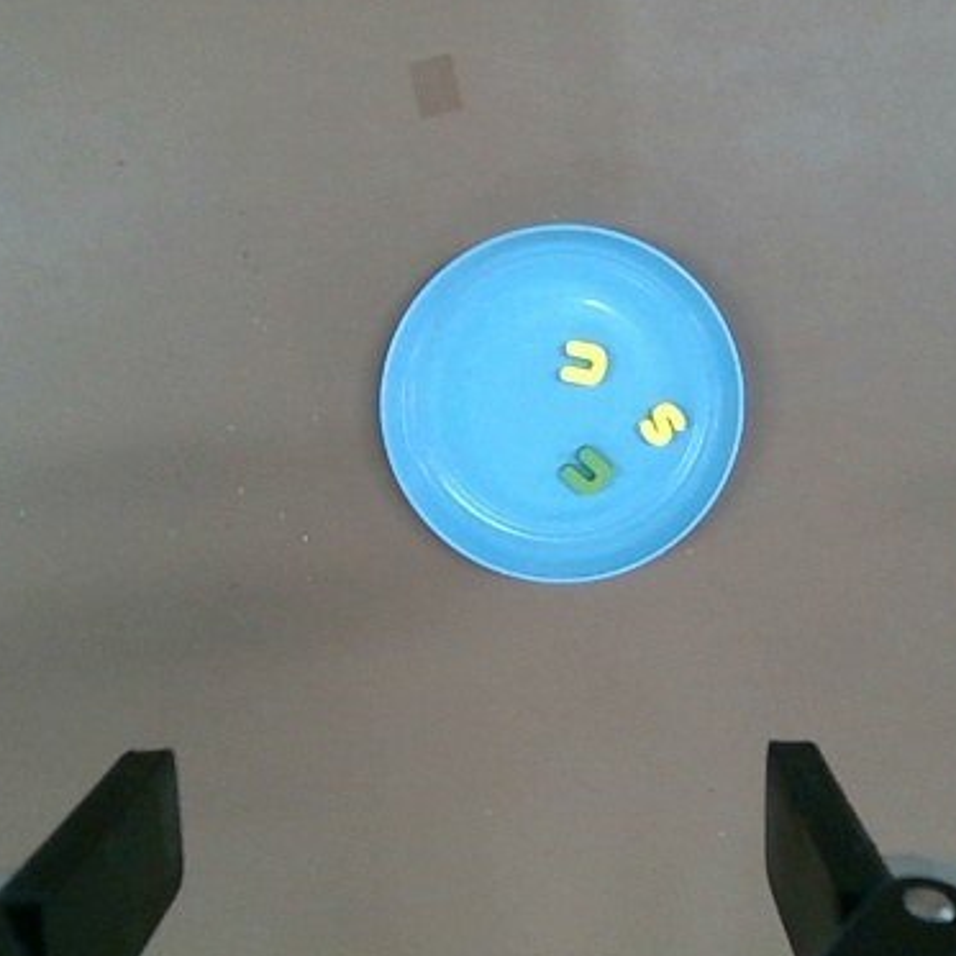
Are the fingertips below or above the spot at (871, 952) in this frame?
above
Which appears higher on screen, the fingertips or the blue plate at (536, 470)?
the blue plate at (536, 470)
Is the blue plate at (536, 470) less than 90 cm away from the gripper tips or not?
yes
